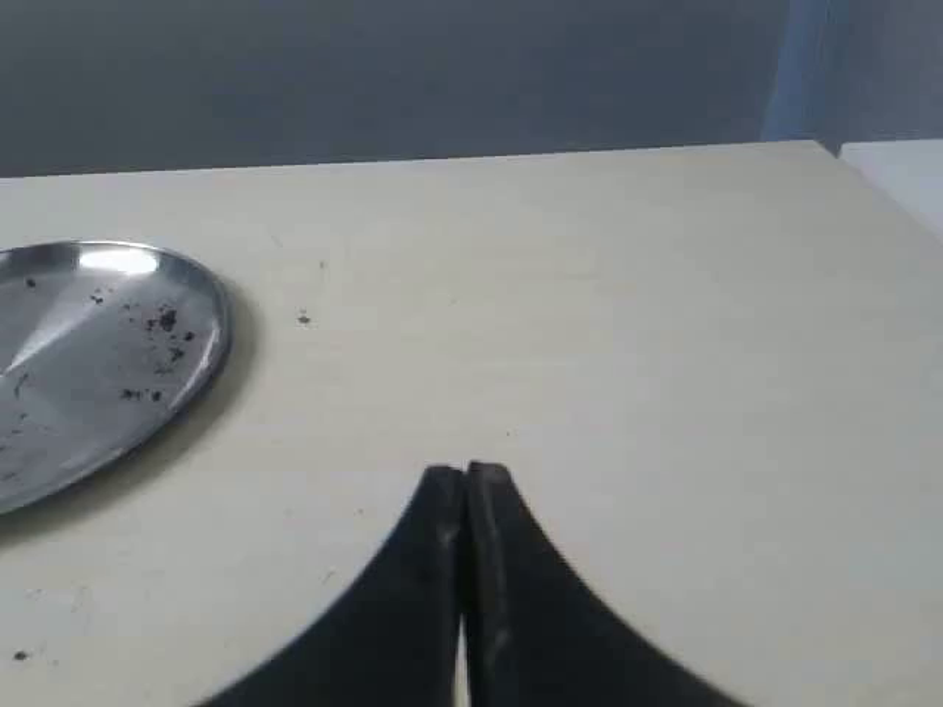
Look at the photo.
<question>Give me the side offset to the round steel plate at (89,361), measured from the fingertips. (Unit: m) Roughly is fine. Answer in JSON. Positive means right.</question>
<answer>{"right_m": -0.22}</answer>
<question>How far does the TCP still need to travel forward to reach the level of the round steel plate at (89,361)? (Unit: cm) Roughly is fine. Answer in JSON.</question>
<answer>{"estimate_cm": 30}</answer>
